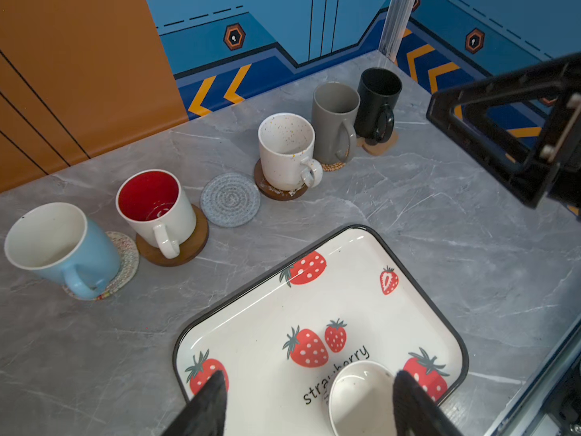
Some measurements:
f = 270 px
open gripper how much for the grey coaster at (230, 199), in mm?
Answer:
Close to 101 mm.
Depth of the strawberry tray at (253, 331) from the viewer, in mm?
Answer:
The strawberry tray at (253, 331) sits about 386 mm away.
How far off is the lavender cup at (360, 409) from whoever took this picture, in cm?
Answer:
Estimated at 34.6 cm.
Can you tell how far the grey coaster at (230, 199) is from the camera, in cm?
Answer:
About 48.0 cm.
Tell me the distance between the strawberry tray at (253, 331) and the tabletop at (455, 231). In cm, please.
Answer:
39.2 cm
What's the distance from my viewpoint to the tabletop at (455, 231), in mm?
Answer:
497 mm, roughly.
